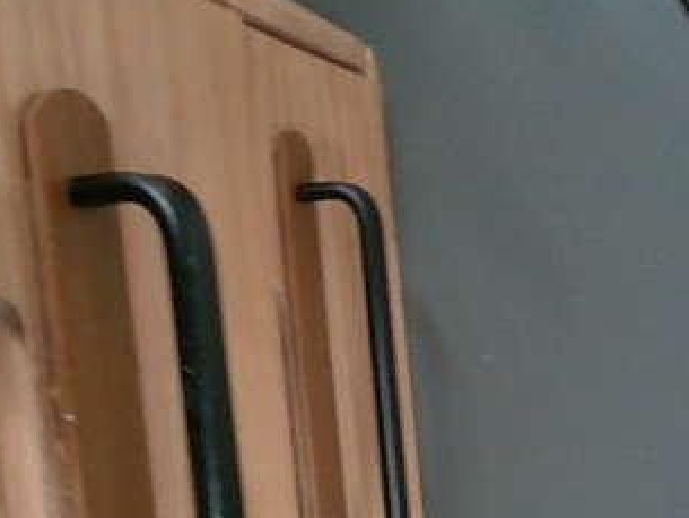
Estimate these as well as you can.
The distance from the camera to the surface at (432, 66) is 18.1 in.
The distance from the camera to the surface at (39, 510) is 7.5 in.
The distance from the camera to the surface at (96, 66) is 8.9 in.
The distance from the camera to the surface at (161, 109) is 10.0 in.
